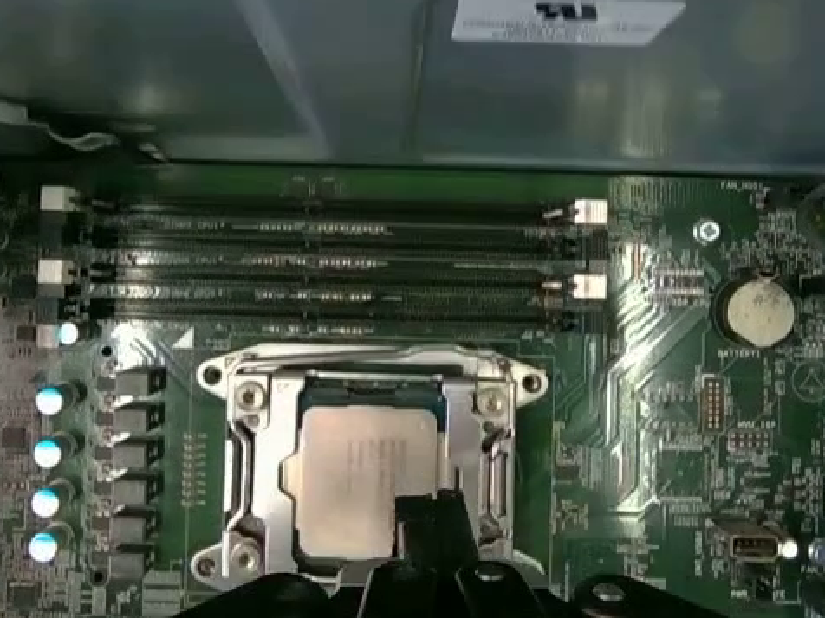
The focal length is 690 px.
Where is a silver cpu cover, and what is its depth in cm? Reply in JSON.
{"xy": [338, 430], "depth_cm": 19.4}
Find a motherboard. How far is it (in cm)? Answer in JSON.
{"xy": [146, 388], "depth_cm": 19.5}
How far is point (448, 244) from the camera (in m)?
0.20
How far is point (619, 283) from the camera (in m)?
0.20
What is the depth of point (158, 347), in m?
0.20
